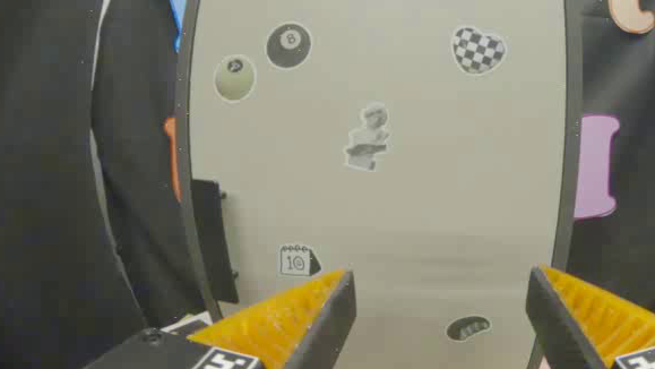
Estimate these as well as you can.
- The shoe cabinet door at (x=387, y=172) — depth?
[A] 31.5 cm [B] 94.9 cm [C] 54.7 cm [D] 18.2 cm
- A
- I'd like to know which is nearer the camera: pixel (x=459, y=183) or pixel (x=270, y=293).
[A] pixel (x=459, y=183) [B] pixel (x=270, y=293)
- A
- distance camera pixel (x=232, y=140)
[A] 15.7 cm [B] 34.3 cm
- B
